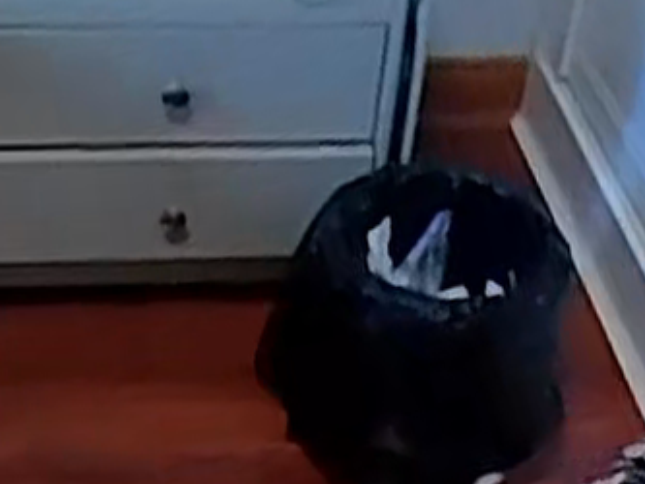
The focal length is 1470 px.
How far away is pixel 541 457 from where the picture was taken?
146.0 cm

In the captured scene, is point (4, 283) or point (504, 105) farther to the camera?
point (504, 105)

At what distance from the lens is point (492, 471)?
4.675 feet

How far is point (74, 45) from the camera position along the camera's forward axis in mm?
1425

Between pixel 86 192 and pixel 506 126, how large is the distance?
72.7cm

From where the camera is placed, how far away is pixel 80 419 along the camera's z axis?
1.484 metres

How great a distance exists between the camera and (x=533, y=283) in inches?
53.17

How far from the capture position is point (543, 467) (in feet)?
4.778

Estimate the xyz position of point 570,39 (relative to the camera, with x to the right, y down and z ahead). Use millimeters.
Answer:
(317, -260, 1926)

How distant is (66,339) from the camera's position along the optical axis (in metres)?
1.544

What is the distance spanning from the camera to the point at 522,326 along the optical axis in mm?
1383

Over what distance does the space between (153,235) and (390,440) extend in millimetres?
323

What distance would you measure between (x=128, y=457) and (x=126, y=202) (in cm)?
25.9

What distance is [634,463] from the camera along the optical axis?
0.434 metres

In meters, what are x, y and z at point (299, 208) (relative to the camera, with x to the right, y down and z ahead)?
(-0.024, -0.035, 1.507)

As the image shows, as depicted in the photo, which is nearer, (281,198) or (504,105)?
(281,198)

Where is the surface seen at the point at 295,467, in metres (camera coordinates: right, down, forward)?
(-0.026, 0.218, 1.422)

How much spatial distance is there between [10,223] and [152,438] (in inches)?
10.44

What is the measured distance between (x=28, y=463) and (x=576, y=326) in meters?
0.550

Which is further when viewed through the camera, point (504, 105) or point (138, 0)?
point (504, 105)

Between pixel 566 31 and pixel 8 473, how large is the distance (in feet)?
3.038
